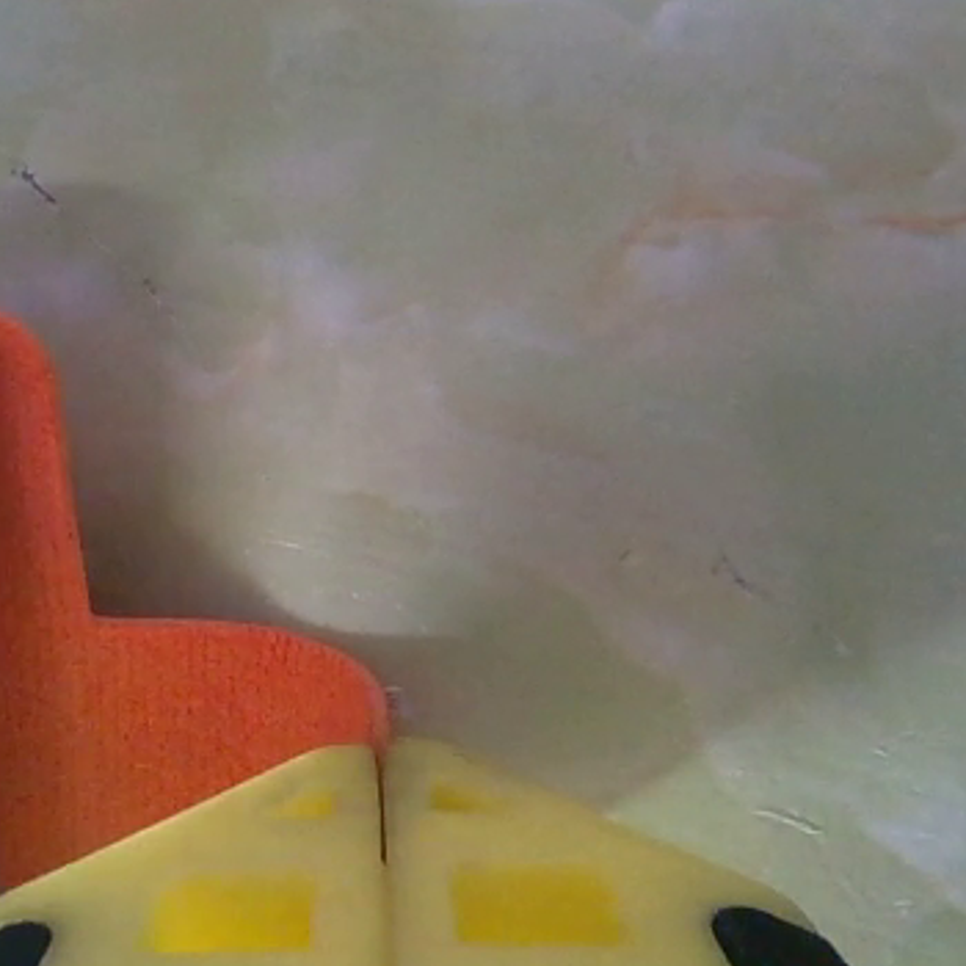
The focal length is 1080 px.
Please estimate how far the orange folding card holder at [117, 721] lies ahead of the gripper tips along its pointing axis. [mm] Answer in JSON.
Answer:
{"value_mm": 11}
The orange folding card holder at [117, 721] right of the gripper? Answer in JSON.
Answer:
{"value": false}
